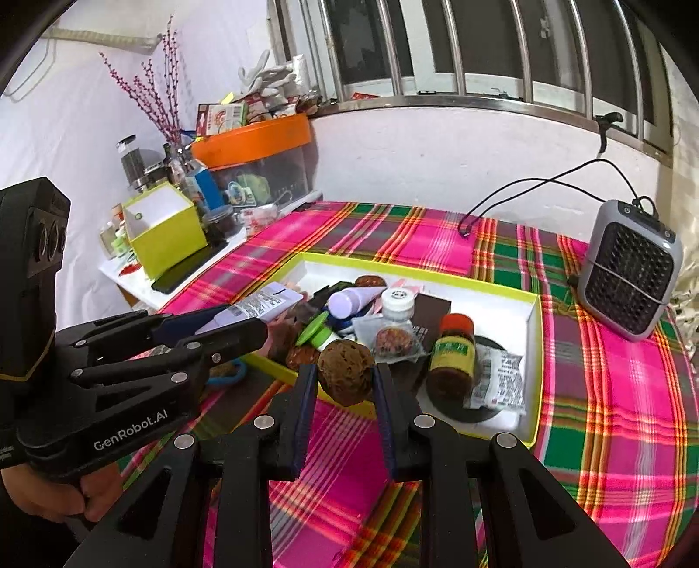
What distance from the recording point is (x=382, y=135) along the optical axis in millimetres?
521

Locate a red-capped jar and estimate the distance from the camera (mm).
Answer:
(452, 354), 162 mm

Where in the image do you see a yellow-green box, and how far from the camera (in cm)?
[163,230], 40.0 cm

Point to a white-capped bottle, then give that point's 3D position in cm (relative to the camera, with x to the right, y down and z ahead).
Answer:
[395, 303], at (3.8, 0.3, 21.2)

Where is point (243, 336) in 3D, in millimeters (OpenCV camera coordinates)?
(-56, 19, 136)

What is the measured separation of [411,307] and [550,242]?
1.037 feet

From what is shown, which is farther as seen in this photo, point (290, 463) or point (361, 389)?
point (361, 389)

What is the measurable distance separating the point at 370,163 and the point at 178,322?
0.576 m

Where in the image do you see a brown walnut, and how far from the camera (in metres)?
(344, 378), 0.115 metres

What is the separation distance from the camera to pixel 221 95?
0.598 meters

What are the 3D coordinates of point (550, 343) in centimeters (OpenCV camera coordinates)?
(19.8, 4.2, 20.7)

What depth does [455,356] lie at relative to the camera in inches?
6.30

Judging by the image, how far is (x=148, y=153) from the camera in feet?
2.448

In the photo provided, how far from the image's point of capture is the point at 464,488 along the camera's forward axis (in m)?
0.048

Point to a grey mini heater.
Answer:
(629, 271)

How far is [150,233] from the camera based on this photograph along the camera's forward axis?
381 mm

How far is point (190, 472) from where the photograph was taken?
0.050 m

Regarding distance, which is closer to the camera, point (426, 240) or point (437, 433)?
point (437, 433)

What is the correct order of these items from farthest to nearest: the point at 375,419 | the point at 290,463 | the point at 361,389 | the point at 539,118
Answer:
the point at 539,118, the point at 375,419, the point at 361,389, the point at 290,463

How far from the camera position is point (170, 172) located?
728 mm

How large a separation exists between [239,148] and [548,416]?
63.1 centimetres

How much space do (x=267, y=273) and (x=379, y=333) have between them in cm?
23.2
